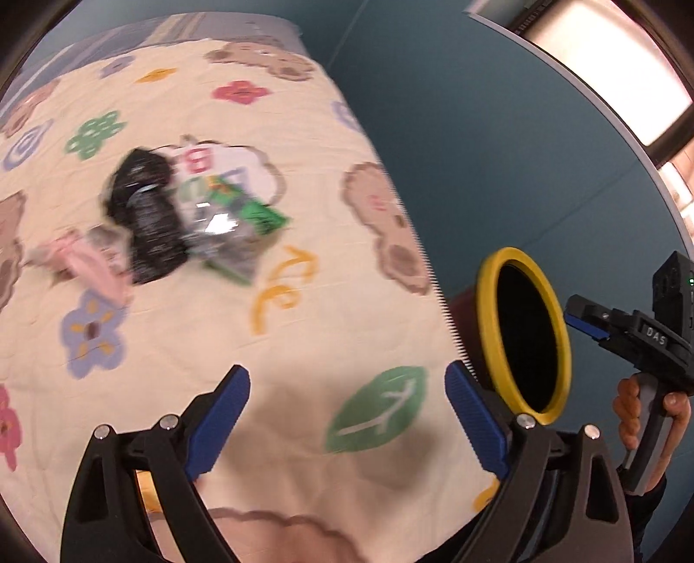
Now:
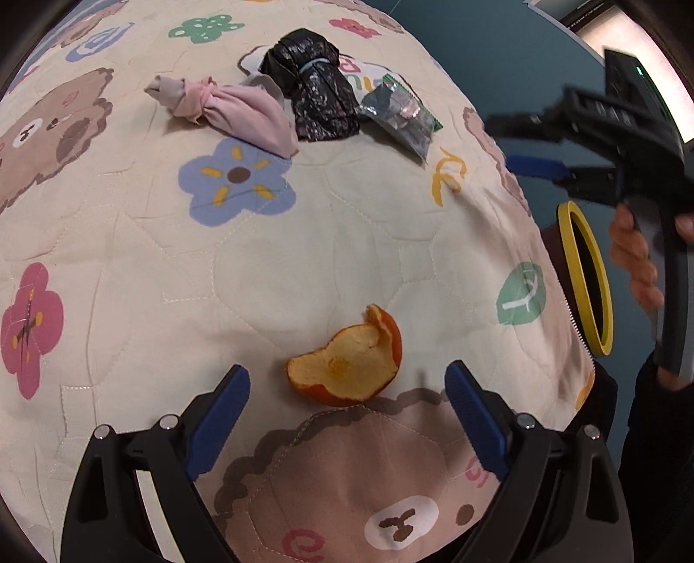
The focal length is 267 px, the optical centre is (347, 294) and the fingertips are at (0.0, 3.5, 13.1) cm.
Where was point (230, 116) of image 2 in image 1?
[80, 274]
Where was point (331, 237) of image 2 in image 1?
[148, 388]
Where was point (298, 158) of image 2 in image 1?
[133, 305]
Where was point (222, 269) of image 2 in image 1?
[87, 411]
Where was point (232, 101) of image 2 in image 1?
[79, 260]
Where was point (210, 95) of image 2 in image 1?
[68, 254]
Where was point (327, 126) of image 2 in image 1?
[153, 264]
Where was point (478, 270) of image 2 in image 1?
[300, 400]
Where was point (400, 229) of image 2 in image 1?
[206, 372]
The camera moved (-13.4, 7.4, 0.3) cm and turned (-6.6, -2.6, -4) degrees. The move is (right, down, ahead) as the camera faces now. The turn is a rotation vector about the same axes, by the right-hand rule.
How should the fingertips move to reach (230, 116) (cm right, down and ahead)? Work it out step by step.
Match in image 1: (80, 274)
Lens distortion: too large to triangulate
Depth by eye ≈ 13.8 cm
Right of the camera ≈ -7.8 cm
Down from the camera ≈ -12.1 cm
From the fingertips = (right, down, depth) - fingertips = (-7.8, -12.1, 13.8) - (0.0, 3.5, 13.1) = (-7.8, -15.6, 0.7) cm
Between the fingers? no
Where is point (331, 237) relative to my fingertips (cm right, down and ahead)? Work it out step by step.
Match in image 1: (148, 388)
Lens distortion: too large to triangulate
Depth by eye ≈ 15.5 cm
Right of the camera = (x - centre x) · depth / focal length = (331 - 347) · 15.5 / 267 = -0.9 cm
Down from the camera = (y - centre y) · depth / focal length = (237 - 294) · 15.5 / 267 = -3.3 cm
From the fingertips = (right, down, depth) - fingertips = (-0.9, -3.3, 15.5) - (0.0, 3.5, 13.1) = (-0.9, -6.8, 2.4) cm
Between the fingers? no
